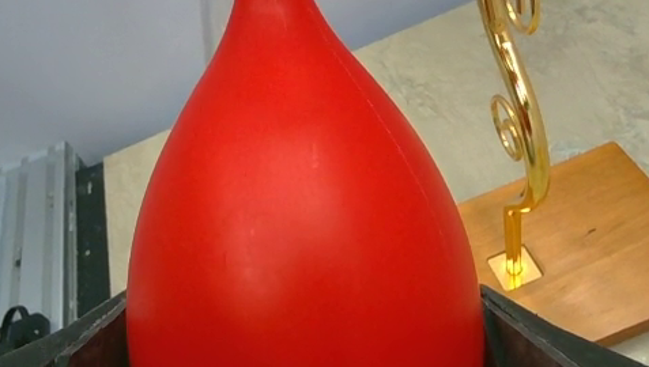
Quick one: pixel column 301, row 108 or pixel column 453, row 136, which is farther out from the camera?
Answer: pixel column 453, row 136
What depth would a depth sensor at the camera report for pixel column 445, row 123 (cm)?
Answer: 48.5
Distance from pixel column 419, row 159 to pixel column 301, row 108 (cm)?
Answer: 2.4
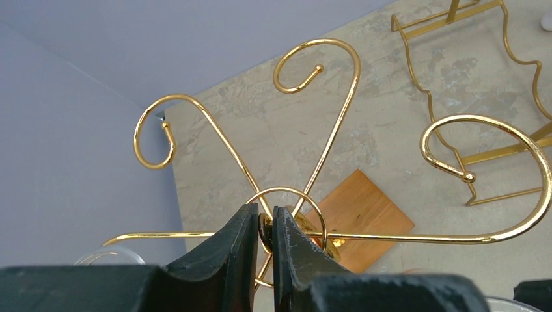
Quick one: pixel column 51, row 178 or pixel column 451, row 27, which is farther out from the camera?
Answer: pixel column 451, row 27
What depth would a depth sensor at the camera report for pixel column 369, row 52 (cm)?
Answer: 52.4
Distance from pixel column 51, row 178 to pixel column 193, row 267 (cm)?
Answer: 41.0
